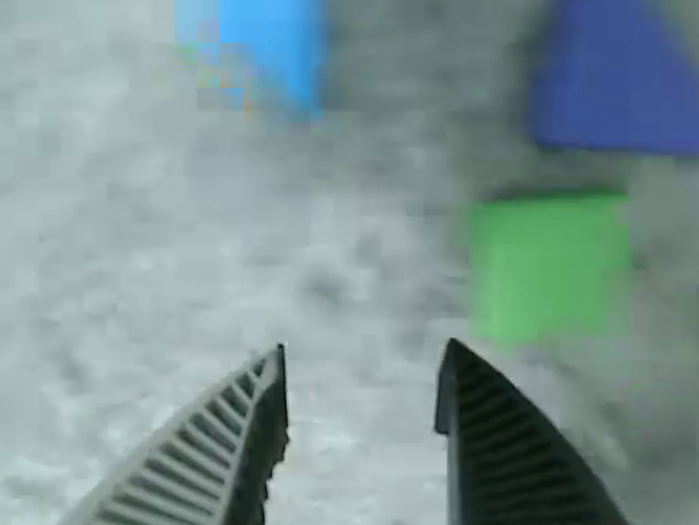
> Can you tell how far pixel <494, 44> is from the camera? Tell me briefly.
It's 14.5 centimeters away.
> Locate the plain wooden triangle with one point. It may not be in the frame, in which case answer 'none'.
none
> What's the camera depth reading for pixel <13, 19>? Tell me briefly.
It's 14.8 centimeters away.
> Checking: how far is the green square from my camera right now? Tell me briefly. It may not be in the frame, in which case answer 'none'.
Close to 15.3 centimeters.
